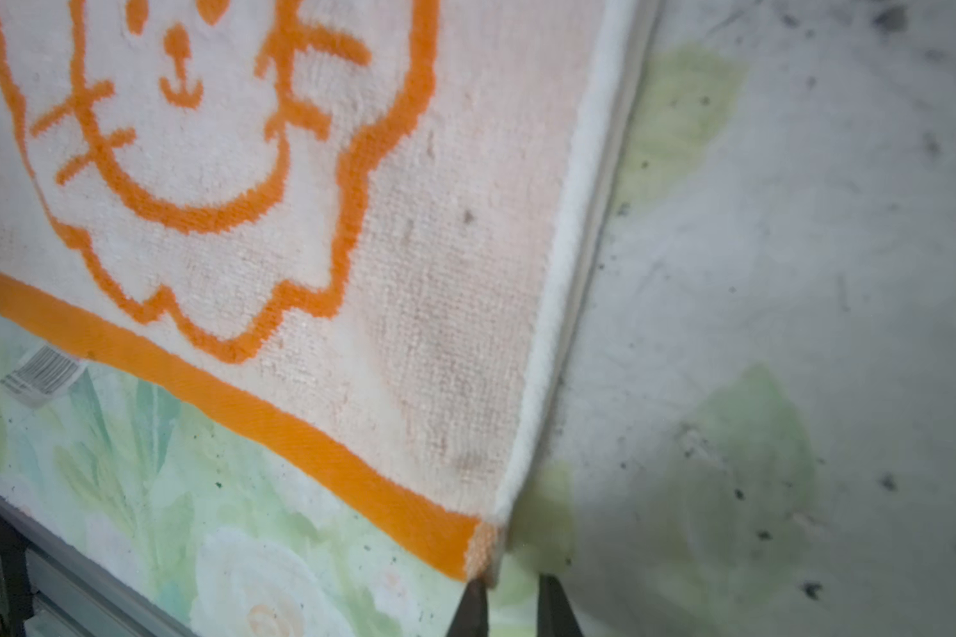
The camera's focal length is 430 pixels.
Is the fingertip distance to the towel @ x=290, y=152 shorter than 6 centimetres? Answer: no
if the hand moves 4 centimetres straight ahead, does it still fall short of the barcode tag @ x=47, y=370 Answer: yes
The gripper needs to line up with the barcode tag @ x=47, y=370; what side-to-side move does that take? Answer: left by 20.1 centimetres
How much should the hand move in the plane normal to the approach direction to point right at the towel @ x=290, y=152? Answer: left by 5.2 centimetres, up by 8.2 centimetres
